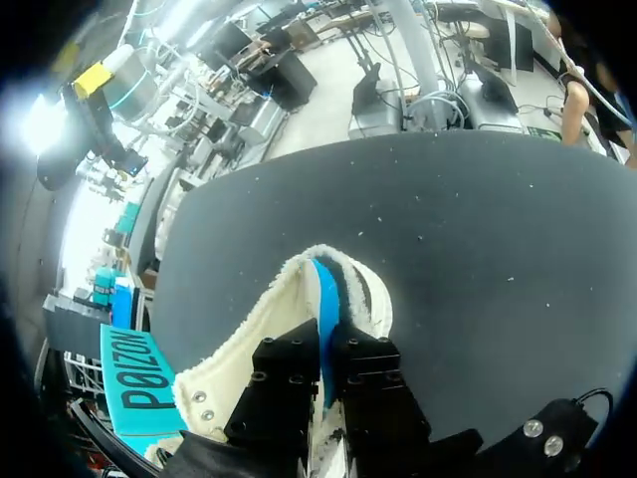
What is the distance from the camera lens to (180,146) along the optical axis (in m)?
2.59

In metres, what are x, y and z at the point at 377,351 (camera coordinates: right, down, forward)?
(0.021, 0.042, 0.074)

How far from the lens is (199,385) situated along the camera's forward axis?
0.09 m

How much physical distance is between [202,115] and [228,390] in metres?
3.98

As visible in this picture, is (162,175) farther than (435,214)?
Yes

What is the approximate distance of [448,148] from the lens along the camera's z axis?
0.479 feet

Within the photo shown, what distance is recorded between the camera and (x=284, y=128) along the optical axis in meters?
1.73

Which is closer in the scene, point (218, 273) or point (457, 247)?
point (457, 247)

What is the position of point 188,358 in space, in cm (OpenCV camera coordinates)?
(-21.8, 18.1, 24.8)

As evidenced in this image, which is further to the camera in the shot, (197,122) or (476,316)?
(197,122)

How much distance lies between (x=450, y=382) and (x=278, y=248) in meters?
0.19

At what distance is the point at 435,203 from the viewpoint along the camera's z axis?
0.14 m

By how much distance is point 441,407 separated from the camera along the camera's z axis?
0.304 feet

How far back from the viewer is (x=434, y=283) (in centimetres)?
12.6

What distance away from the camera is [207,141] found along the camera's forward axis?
239.8cm

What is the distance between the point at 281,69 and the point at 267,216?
191.9 cm

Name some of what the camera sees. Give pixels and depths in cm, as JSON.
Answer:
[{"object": "blue insole", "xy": [323, 293], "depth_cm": 11.0}]

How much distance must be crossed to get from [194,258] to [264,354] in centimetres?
31.2
